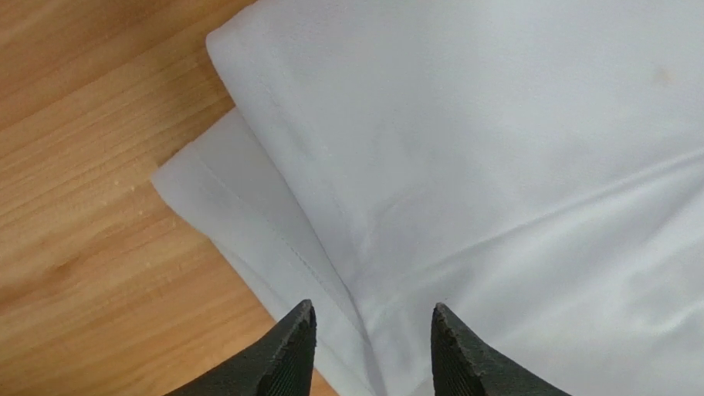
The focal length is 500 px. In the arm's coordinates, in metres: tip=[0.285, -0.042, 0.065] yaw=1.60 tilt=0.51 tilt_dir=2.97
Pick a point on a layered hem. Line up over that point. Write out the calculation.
Layered hem: at (337, 258)
Where the gripper would land: (358, 252)
Error right in the image ≈ -0.008 m
Error up in the image ≈ -0.002 m
Image right, in the arm's axes = (cos(yaw), sin(yaw)) = (cos(1.60), sin(1.60)) = (-0.029, 1.000)
Image up, in the arm's axes = (-sin(yaw), cos(yaw)) = (-1.000, -0.029)
Move = error right × image right + error up × image up = -0.008 × (-0.029, 1.000) + (-0.002) × (-1.000, -0.029) = (0.002, -0.008) m
New position = tip + move = (0.285, -0.042) + (0.002, -0.008) = (0.287, -0.050) m
Distance to move = √(0.002² + (-0.008)²) = 0.008 m
Lined up before the move (within 0.02 m)? 0.008 < 0.02, so yes
